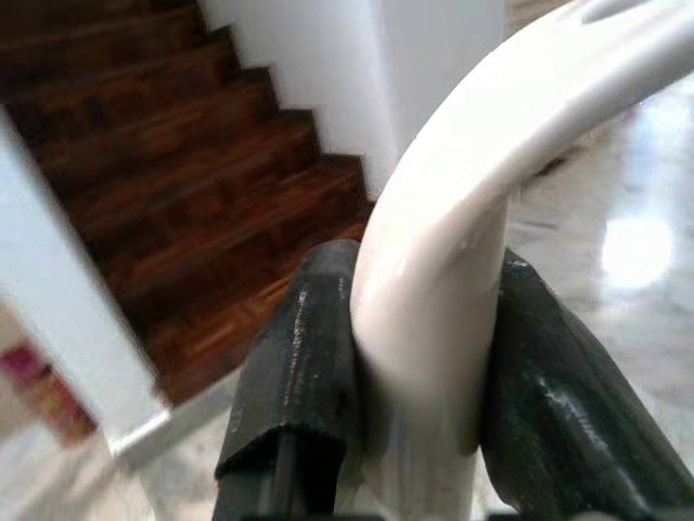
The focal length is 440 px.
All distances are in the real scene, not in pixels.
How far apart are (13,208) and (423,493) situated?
0.981m

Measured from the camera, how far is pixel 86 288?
877mm

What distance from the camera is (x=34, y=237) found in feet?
2.719

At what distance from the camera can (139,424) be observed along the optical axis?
1014 millimetres

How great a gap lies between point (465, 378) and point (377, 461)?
21mm

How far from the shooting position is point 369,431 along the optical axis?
0.068 m

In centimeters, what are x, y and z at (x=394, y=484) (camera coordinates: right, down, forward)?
(0.7, 3.8, 7.2)

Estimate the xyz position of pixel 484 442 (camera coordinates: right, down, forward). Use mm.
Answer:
(21, 29, 68)

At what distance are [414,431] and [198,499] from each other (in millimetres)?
1057

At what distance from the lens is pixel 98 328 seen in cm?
90.3

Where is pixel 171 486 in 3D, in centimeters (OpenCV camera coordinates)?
(-39.6, 52.4, 97.8)

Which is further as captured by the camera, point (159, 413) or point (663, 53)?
point (159, 413)

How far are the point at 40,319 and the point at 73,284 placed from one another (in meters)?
0.088

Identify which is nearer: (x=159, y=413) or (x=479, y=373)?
(x=479, y=373)

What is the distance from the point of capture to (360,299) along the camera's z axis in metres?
0.062

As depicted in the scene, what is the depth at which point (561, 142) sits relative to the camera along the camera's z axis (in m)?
0.074

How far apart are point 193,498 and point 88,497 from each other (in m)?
0.279

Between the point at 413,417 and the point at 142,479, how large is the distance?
118.1cm

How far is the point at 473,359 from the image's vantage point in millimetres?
61

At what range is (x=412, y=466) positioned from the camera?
69mm
